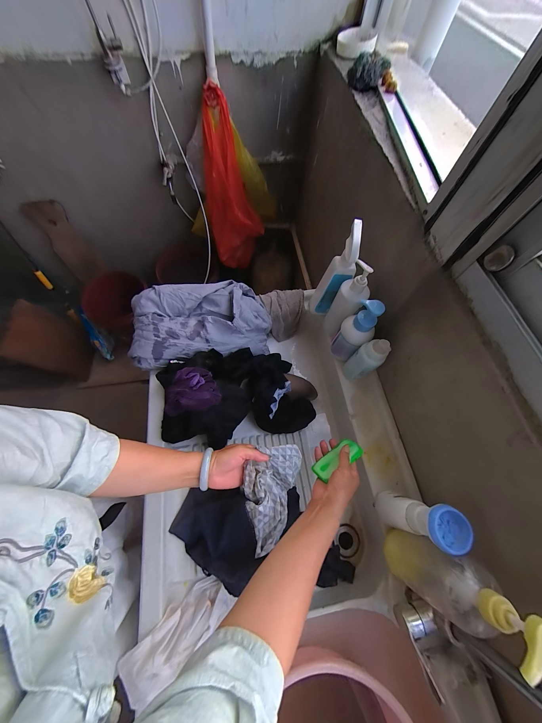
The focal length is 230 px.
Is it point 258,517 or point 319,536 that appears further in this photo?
point 258,517

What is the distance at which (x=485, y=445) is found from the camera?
361mm

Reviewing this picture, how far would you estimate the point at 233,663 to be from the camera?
23.6 cm

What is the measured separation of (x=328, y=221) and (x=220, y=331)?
0.619 m

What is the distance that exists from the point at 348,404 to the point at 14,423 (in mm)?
594

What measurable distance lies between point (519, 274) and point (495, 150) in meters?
0.160

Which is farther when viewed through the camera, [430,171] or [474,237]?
[430,171]

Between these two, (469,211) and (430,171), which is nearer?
(469,211)

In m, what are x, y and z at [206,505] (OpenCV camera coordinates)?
(-0.132, 0.293, 0.474)

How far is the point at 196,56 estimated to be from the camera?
0.746 metres

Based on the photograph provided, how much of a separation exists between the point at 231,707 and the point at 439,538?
32.5cm

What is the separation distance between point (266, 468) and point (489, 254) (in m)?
0.493

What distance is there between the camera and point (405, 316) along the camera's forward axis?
474mm

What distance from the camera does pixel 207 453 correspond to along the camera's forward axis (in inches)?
16.19

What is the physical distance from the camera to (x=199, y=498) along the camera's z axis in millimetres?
493

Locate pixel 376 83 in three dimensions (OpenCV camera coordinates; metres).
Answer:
(0.268, -0.709, 0.593)

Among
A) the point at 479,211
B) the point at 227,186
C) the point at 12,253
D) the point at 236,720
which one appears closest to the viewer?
the point at 236,720

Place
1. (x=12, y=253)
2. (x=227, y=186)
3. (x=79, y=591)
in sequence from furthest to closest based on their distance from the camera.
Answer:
(x=12, y=253) > (x=227, y=186) > (x=79, y=591)

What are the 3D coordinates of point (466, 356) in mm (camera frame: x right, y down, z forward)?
(309, -8, 368)

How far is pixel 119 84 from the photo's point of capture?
0.780m

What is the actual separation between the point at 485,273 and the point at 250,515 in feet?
1.774

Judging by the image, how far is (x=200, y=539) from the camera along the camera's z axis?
0.466 m

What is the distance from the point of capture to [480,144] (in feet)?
1.038
